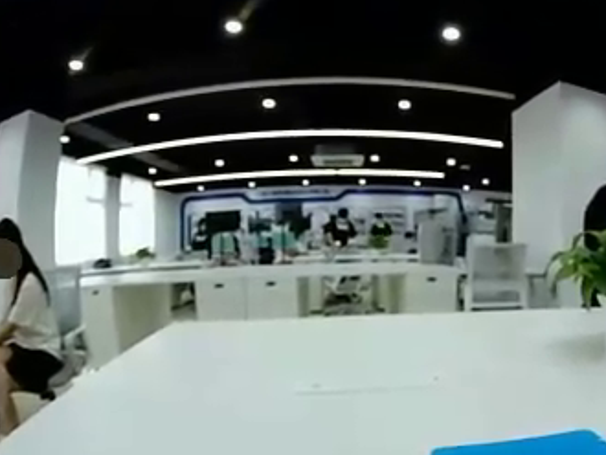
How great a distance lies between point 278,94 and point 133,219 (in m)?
3.177

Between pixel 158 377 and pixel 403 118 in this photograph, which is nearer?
pixel 158 377

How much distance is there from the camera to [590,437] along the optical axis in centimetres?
24.6

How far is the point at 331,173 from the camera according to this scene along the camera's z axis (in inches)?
217.27

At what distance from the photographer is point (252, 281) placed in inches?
110.33

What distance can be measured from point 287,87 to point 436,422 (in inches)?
164.67

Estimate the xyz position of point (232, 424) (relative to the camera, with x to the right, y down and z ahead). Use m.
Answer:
(-0.107, 0.251, 0.465)

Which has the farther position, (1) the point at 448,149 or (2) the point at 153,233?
(2) the point at 153,233

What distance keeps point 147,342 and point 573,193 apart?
3.244m

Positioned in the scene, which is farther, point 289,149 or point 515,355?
point 289,149

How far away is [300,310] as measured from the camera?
2881 mm

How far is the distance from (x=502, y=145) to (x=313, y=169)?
2.732 meters

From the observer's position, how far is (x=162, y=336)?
0.986 m

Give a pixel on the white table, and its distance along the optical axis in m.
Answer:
(270, 435), 0.431 m

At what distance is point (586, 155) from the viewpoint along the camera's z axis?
2.698 metres

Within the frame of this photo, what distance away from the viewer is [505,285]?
8.881 feet

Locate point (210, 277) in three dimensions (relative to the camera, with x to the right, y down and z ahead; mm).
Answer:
(-702, 345, 2842)

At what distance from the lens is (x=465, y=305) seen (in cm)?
273.0
